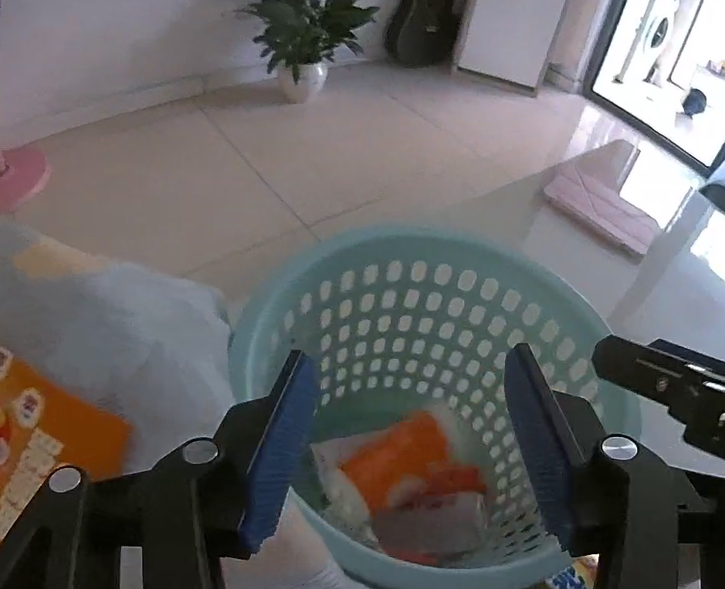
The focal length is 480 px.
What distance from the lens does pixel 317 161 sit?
5.020 ft

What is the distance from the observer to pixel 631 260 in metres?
0.800

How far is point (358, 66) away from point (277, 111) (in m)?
0.633

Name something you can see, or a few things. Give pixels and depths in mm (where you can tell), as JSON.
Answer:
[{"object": "yellow packet", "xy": [571, 588], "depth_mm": 359}, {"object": "pale teal perforated basket", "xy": [436, 318], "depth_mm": 403}, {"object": "blanket", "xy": [50, 295], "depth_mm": 178}, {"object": "orange panda packet", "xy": [4, 441]}]

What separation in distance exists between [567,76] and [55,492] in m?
2.825

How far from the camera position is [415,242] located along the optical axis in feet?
1.147

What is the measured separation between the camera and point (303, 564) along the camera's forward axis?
0.444 ft

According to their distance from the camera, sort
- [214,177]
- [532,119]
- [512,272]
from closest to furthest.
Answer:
1. [512,272]
2. [214,177]
3. [532,119]

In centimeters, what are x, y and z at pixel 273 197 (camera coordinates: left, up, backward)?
(26.8, 28.5, -138.5)

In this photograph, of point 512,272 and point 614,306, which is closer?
point 512,272

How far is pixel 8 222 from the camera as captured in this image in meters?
0.201

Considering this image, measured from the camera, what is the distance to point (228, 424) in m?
0.090

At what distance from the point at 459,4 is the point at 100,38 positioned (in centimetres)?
178.1

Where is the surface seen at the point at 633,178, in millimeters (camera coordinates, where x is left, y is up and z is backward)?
(-673, 278, -1024)

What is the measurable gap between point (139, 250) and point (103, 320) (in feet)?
3.624

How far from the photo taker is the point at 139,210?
49.65 inches

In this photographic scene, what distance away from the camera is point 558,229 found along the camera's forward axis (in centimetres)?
82.6

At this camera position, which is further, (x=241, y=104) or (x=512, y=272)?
(x=241, y=104)
